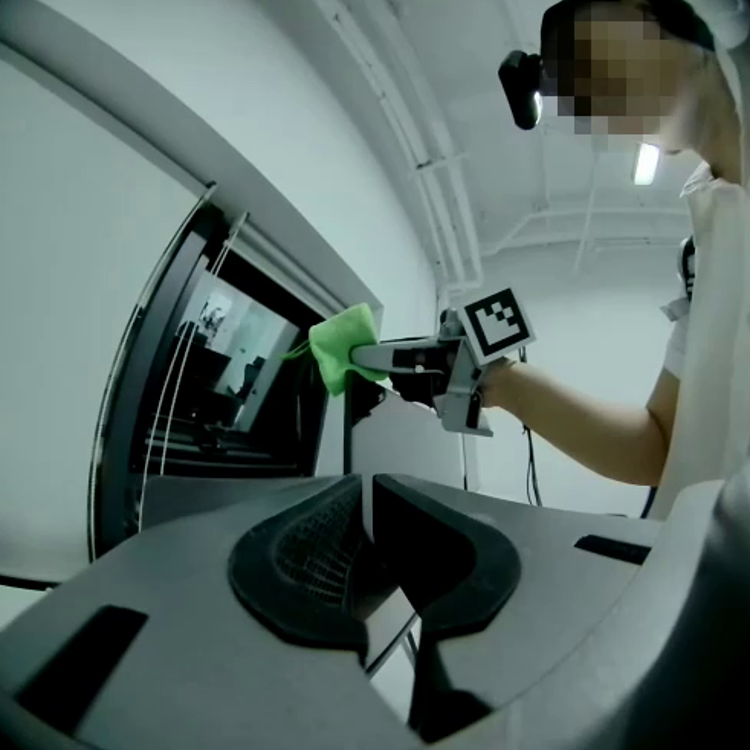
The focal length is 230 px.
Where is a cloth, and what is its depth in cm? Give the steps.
Position in the image: (350, 329)
Opposite edges: (316, 360), (377, 340)
Size in the image = √((377 − 316)² + (360 − 340)²) = 64 px
Physical size ≈ 7.9 cm
Distance from the camera = focal length × physical size ÷ size in the image = 230 × 7.9 ÷ 64 = 28.4 cm
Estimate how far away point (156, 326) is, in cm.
51.1
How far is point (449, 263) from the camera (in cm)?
212.4
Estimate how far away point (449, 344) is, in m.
0.219
